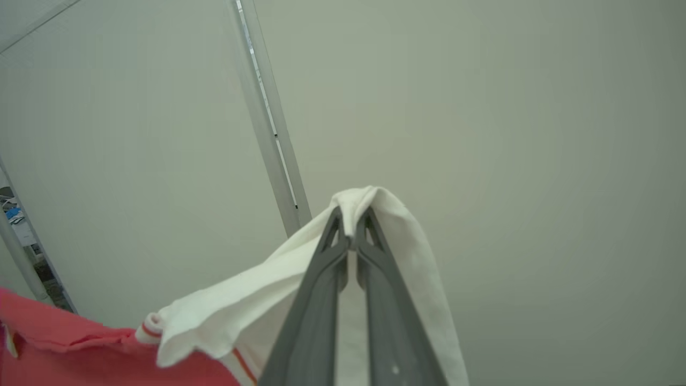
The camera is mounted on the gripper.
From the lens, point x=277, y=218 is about 65 cm away.
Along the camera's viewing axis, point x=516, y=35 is 44 cm out.
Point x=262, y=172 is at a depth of 63 cm.
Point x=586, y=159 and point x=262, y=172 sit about 66 cm from each other.
